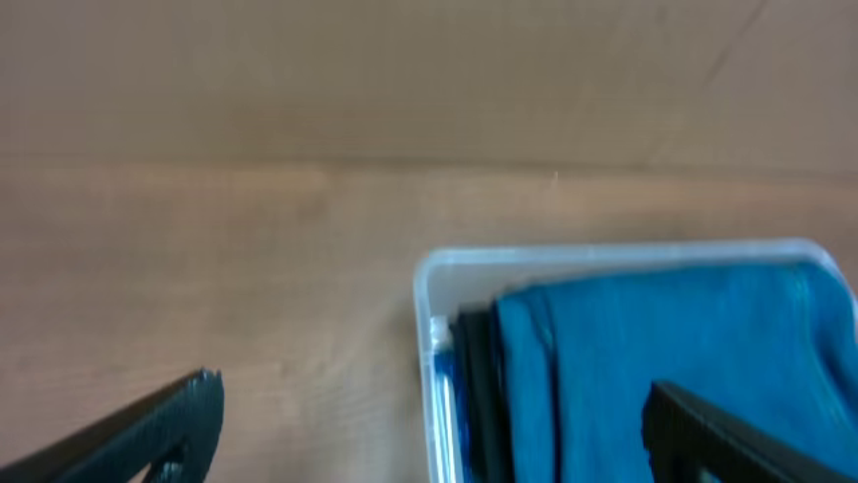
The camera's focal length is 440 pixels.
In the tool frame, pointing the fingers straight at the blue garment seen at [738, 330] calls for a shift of 259 mm to the right and 154 mm down.
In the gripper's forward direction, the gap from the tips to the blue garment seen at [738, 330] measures 225 mm.
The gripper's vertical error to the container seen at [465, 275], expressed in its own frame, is 119 mm down.
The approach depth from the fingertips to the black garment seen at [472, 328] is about 242 mm.
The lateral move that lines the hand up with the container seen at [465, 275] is 30 mm to the right.
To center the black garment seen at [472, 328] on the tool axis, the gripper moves 36 mm to the right and 164 mm down.
